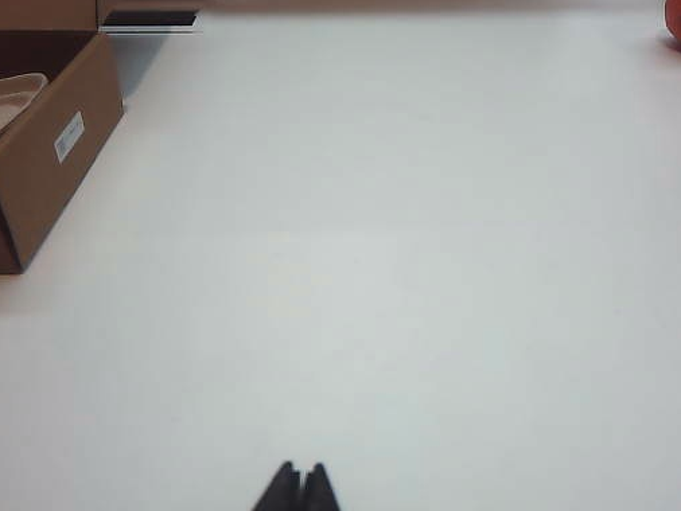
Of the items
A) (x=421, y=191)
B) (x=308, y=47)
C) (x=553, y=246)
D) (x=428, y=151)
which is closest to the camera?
(x=553, y=246)

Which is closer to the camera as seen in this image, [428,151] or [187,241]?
[187,241]

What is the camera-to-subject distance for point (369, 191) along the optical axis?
14.75 inches

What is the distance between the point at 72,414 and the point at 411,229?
19.1 cm

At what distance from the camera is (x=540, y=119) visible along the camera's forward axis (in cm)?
44.9

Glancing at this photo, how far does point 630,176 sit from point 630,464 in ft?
0.714

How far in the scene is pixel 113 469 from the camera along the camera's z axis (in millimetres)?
229

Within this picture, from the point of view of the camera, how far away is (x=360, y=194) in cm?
37.2

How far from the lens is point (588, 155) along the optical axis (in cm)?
40.7

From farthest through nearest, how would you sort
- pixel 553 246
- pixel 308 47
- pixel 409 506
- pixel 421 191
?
pixel 308 47, pixel 421 191, pixel 553 246, pixel 409 506

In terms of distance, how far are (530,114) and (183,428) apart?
34.1 centimetres

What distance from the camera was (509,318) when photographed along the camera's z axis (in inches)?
11.29

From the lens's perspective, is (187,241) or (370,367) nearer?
(370,367)

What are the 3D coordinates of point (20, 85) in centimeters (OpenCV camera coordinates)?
(-19.3, -10.3, 37.9)

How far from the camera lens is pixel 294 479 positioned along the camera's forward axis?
0.216 m

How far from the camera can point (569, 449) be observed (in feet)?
0.760

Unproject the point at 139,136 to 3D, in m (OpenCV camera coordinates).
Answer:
(-0.140, -0.083, 0.431)

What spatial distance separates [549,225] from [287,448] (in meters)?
0.200

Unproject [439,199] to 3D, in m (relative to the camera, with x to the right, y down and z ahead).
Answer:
(0.060, -0.034, 0.366)

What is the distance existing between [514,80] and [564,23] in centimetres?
16.2

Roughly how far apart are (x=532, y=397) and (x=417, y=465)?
0.194 ft

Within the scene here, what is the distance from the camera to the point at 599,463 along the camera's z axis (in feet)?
0.745

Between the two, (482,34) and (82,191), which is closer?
(82,191)
